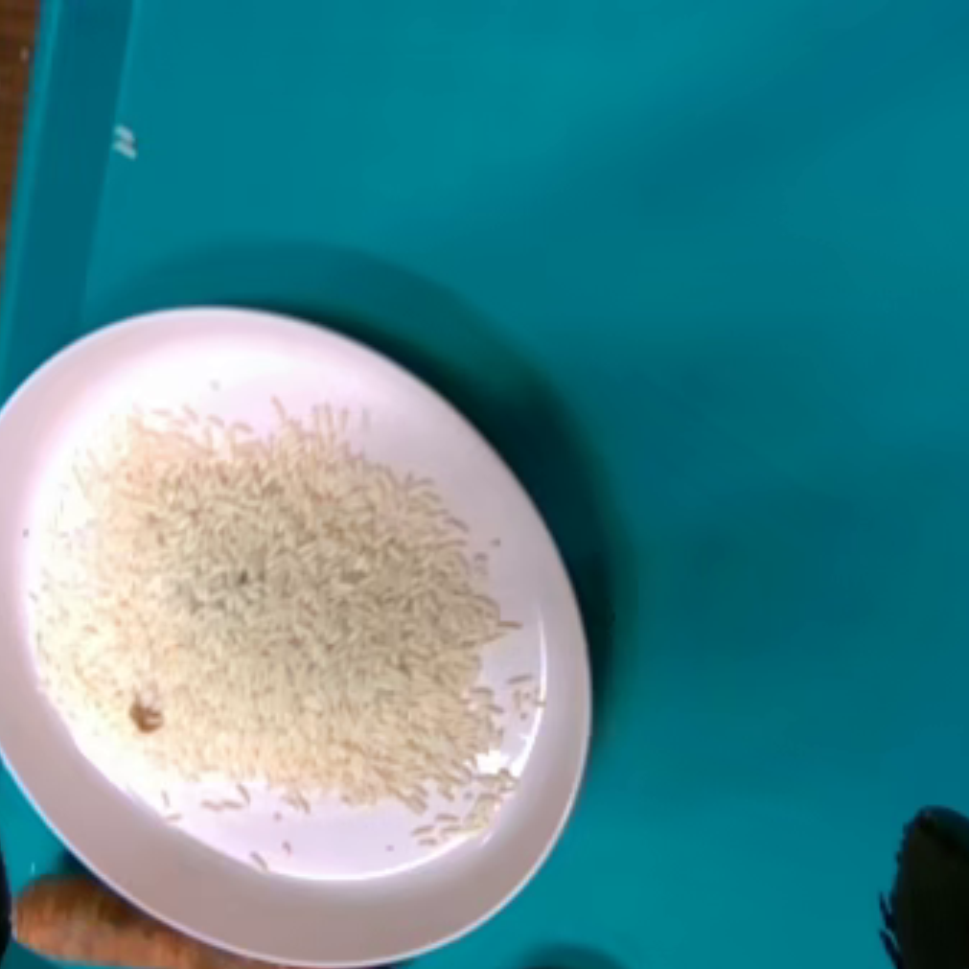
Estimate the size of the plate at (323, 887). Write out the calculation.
Actual span ≈ 18.8 cm
Edge pixels: (67, 351), (476, 925)
Span in pixels = √((476 − 67)² + (925 − 351)²) = 705 px
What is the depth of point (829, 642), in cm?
22.3
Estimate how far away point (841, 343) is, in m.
0.206
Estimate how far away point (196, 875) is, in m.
0.287
